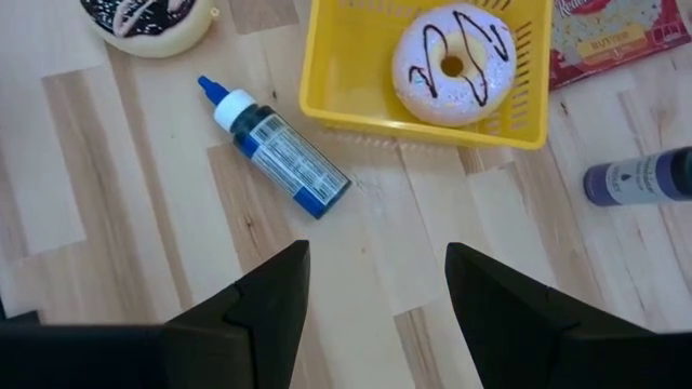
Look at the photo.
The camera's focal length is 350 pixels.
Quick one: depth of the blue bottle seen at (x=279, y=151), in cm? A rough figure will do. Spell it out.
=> twenty-two centimetres
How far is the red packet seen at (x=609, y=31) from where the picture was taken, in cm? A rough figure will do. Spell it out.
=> twenty-eight centimetres
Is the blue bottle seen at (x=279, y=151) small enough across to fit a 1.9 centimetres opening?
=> no
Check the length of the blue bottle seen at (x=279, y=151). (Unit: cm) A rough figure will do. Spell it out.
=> twelve centimetres
